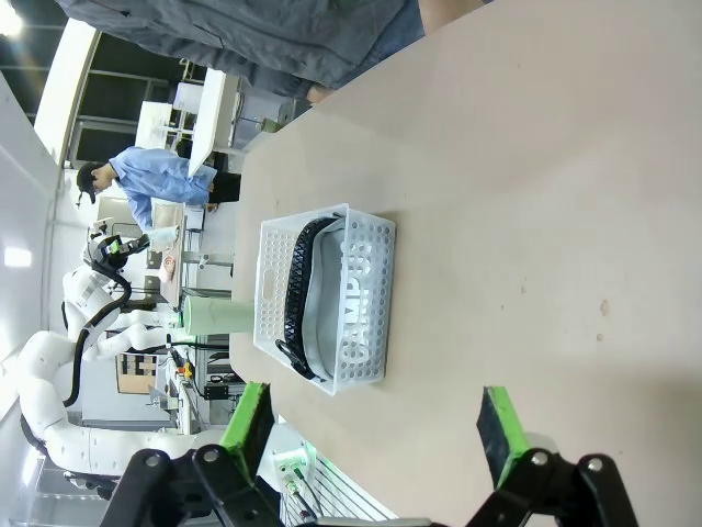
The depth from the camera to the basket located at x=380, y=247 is eighteen inches.
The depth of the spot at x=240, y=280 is thirty-nine inches.
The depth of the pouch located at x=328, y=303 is eighteen inches.
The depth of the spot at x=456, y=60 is fifteen inches.
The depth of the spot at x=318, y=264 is eighteen inches.
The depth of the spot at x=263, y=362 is thirty-two inches.
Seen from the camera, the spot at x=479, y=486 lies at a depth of thirteen inches.
